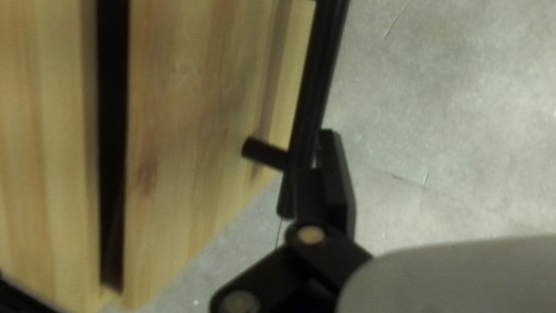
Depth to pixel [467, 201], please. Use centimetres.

27cm

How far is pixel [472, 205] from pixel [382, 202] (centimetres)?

5cm

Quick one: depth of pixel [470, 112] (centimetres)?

25cm

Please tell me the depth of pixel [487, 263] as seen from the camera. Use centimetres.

8cm

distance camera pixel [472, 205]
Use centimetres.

27cm

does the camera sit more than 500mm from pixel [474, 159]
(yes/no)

no

